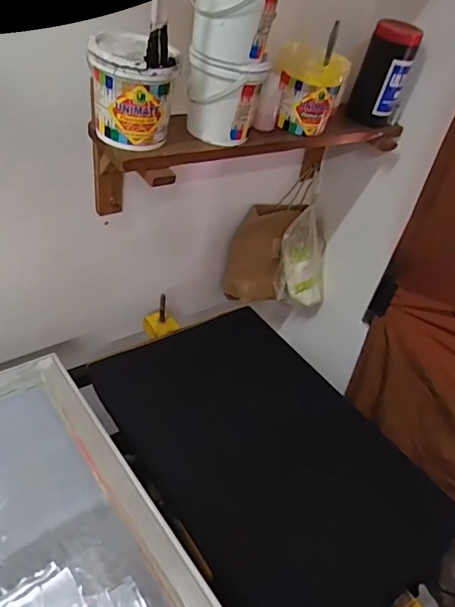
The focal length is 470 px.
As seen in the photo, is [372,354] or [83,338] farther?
[372,354]

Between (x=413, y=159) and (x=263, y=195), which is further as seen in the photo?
(x=263, y=195)

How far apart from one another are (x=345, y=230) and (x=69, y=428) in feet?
2.67

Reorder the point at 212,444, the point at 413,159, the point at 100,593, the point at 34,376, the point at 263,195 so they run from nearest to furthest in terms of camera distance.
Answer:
the point at 100,593 → the point at 34,376 → the point at 413,159 → the point at 212,444 → the point at 263,195

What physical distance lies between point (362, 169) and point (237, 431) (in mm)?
671

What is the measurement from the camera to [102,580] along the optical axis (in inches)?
23.05

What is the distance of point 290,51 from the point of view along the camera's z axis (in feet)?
2.63

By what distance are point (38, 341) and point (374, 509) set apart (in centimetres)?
80.1

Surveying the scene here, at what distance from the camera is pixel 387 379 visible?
1228 mm

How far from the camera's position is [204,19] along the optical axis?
640 millimetres

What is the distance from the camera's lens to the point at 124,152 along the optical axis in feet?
2.22

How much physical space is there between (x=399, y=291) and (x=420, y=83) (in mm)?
455

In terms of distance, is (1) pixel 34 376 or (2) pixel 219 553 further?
(2) pixel 219 553

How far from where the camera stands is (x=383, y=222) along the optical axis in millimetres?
1087

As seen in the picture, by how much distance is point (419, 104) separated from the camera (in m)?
0.91

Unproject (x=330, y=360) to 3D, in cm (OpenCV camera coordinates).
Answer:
(30.2, 16.7, 136.1)

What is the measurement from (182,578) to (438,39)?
3.145ft

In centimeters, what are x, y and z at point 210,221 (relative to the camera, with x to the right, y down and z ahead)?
(-4.2, -20.2, 115.3)

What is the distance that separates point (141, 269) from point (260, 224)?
318 mm

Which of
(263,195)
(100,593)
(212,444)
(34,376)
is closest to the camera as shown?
(100,593)

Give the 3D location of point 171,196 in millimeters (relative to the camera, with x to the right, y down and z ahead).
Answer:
(-127, -242, 1056)

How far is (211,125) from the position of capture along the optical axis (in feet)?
2.45

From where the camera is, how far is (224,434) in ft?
3.41
